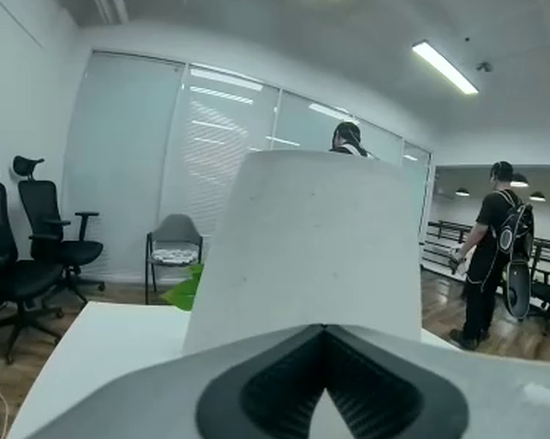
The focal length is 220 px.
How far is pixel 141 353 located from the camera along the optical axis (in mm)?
388

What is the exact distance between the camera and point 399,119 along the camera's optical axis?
113.32 inches

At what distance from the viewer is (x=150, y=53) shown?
1.88 meters

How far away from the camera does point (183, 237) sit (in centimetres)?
208.7

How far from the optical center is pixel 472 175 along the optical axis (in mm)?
3073

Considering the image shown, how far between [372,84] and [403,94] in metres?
0.65

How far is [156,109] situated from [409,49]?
121.73 inches

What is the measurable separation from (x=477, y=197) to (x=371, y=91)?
277.3 cm

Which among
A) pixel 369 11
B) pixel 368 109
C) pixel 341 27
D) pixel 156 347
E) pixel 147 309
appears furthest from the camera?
pixel 368 109

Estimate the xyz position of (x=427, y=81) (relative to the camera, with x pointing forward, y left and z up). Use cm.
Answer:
(252.0, -221.0, 213.6)

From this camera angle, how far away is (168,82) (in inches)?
78.94

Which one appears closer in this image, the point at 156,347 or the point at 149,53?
the point at 156,347

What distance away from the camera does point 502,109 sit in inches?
80.59

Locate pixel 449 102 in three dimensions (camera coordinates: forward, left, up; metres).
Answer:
(2.799, -2.901, 2.070)

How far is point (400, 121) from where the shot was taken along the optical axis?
2.89 meters

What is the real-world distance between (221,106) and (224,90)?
0.18 metres

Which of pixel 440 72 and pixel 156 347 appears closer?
pixel 156 347

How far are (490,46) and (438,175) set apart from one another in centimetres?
251.6

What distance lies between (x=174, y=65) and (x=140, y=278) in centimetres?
217.3

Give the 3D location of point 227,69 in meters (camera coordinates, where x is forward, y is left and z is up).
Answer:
(2.134, 0.563, 1.582)

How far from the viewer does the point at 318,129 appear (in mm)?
2554

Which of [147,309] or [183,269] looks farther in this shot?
[183,269]

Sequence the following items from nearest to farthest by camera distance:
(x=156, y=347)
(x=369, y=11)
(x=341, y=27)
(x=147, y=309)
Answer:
1. (x=156, y=347)
2. (x=147, y=309)
3. (x=369, y=11)
4. (x=341, y=27)
